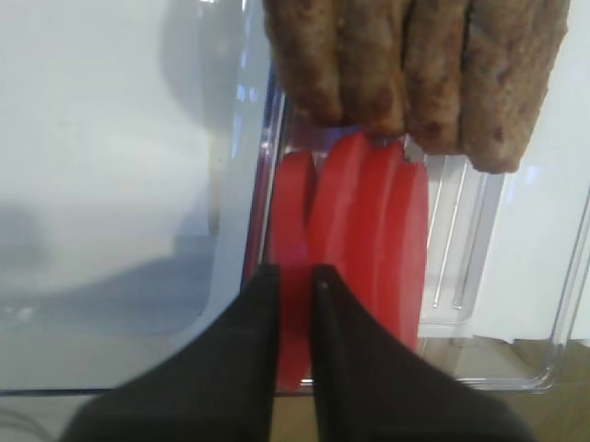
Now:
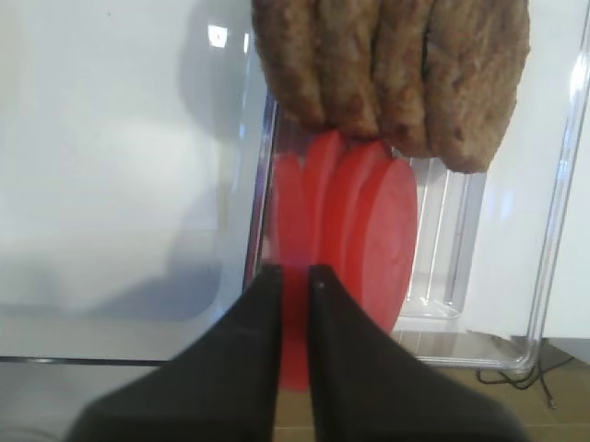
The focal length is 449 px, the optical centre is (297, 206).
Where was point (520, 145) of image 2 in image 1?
[543, 136]
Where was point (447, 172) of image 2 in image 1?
[464, 167]
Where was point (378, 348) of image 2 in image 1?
on the gripper
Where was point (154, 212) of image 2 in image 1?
[134, 214]
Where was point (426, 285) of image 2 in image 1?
[434, 289]
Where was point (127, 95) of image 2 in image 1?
[98, 75]
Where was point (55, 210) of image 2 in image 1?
[14, 213]
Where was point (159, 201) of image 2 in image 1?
[140, 201]
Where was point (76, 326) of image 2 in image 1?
[44, 346]
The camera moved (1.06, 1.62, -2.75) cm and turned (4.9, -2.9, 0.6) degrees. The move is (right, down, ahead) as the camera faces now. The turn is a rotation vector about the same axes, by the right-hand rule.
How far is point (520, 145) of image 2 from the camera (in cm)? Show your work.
Match in image 1: (543, 136)
Lens distortion: small
Without the rotation = (543, 136) rotated by (-4.9, 2.9, -0.6) degrees = (570, 171)
Parallax in x = 570 − 520 = 50 px
Pixels from centre = 570 − 297 = 273 px
Depth = (focal length × move right − pixels from centre × move ahead) / parallax = (449 × 1.06 − 273 × (-2.75)) / 50 = (475.94 − (-750.75)) / 50 = 1226.69 / 50 = 24.5 cm
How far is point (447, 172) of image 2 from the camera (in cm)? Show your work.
Match in image 1: (464, 167)
Lens distortion: small
Without the rotation = (464, 167) rotated by (-4.9, 2.9, -0.6) degrees = (489, 203)
Parallax in x = 489 − 447 = 42 px
Pixels from centre = 489 − 297 = 192 px
Depth = (focal length × move right − pixels from centre × move ahead) / parallax = (449 × 1.06 − 192 × (-2.75)) / 42 = (475.94 − (-528)) / 42 = 1003.94 / 42 = 23.9 cm
